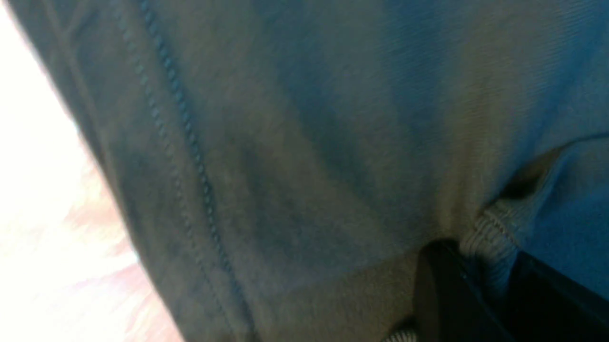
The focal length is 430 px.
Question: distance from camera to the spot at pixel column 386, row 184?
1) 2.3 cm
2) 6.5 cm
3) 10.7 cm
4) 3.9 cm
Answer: 3

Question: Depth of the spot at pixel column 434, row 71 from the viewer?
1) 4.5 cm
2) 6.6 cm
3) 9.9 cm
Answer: 3

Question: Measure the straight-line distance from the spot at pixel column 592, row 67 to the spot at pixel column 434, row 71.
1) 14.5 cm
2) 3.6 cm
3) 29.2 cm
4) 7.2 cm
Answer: 2

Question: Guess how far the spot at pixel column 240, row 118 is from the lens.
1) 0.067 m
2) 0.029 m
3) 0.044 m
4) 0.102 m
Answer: 4

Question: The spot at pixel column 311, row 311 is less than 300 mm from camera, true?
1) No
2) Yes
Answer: 2

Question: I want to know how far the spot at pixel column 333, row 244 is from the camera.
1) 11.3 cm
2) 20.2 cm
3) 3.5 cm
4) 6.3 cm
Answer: 1

